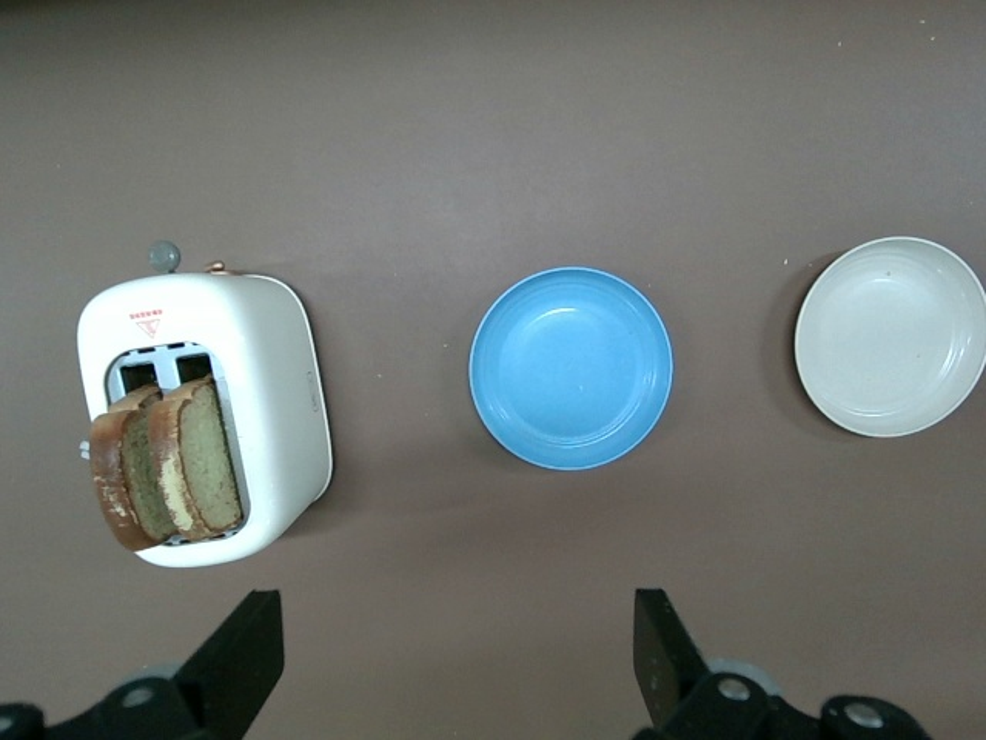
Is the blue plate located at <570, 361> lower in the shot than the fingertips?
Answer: No
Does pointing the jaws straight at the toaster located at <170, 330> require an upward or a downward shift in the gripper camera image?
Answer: Up
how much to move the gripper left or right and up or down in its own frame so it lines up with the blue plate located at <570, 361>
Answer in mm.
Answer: 82 millimeters right / 39 millimeters up
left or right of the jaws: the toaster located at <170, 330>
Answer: Left
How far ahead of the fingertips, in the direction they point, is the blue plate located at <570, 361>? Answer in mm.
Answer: 439 millimeters
